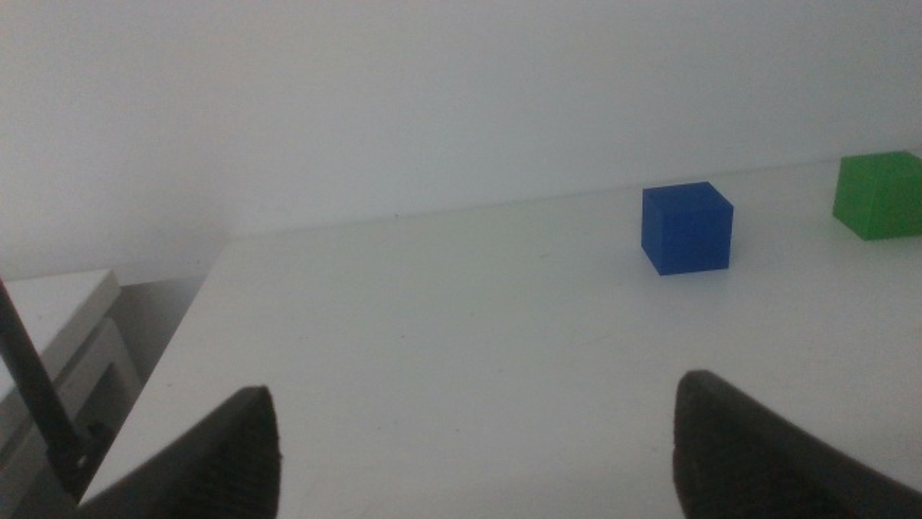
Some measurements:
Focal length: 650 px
- Relative to my fingertips, how far to the side is the blue cube at pixel (686,231) (inches)?
= 6.4 to the right
- would 10 in of forward travel leave the gripper short of the blue cube at pixel (686,231)
= yes
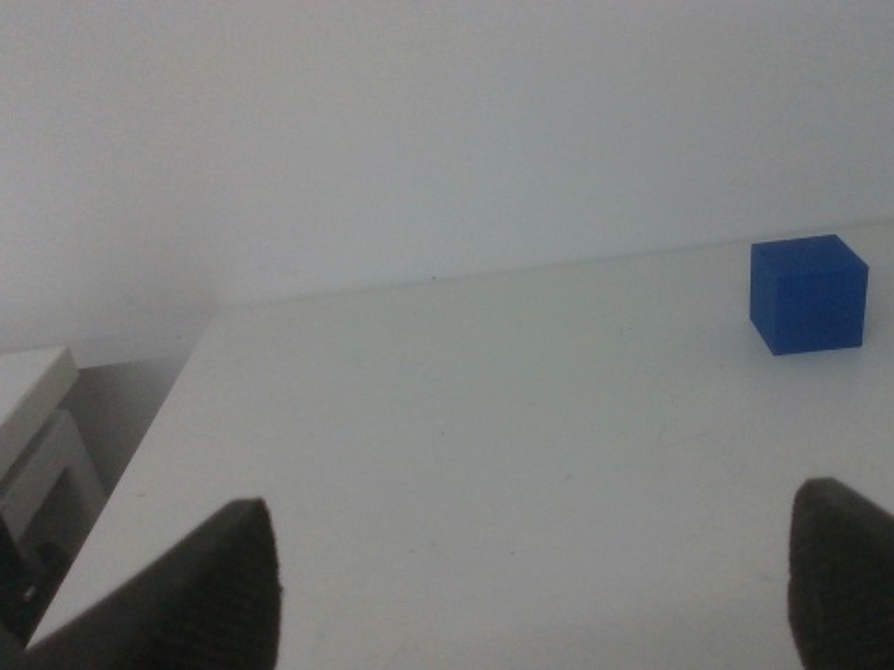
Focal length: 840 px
- Relative to my fingertips, how far to the side is the blue cube at pixel (809,272) (inches)?
= 6.3 to the right
- would 10 in of forward travel leave the gripper short of the blue cube at pixel (809,272)
= yes
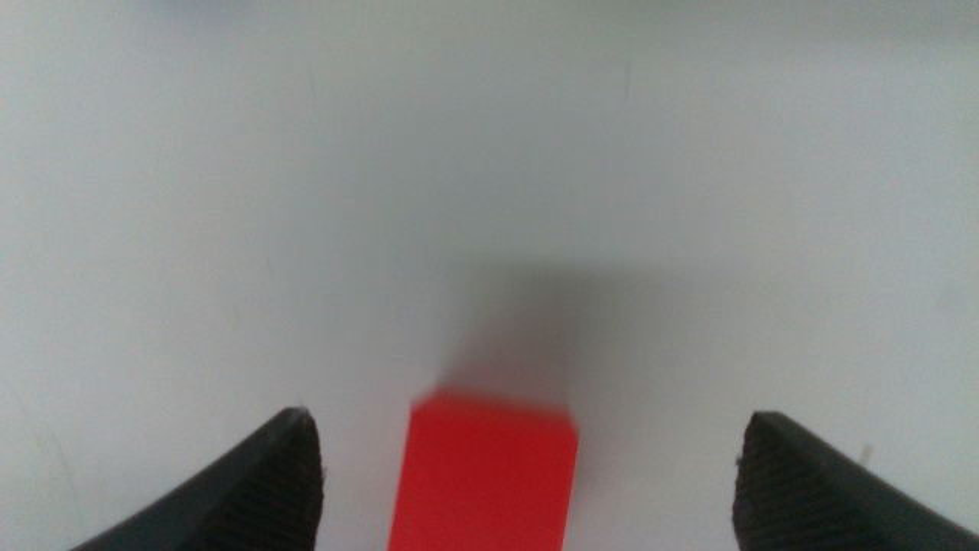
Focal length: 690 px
- Relative to my fingertips, how far to the side is the red cube at pixel (491,449) (inches)?
= 0.2 to the left
- would 2 in of forward travel leave the gripper short of the red cube at pixel (491,449)
= yes
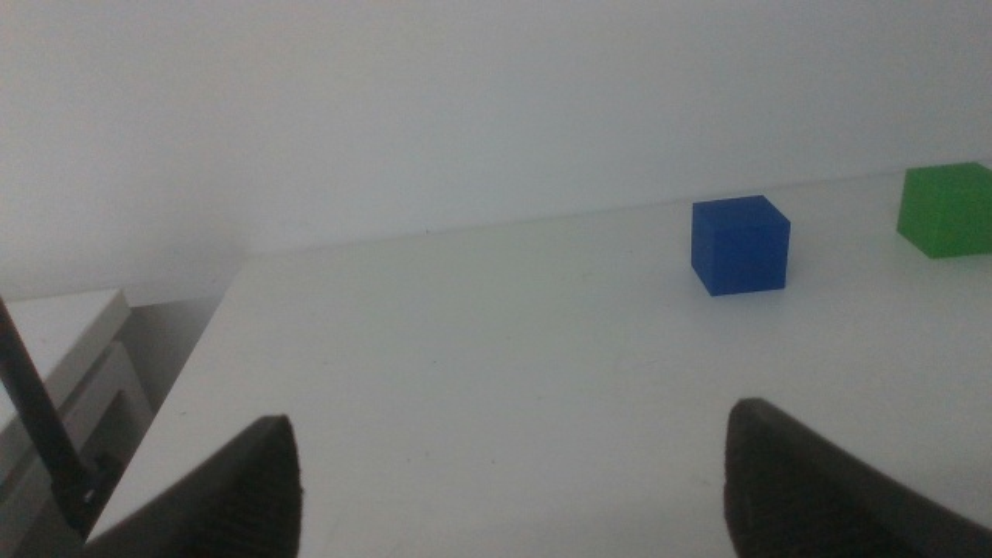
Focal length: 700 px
- Relative to my fingertips, how far to the side is the blue cube at pixel (738,225) (inches)?
= 6.3 to the right
- would 27 in of forward travel leave the gripper short of the blue cube at pixel (738,225)
= no
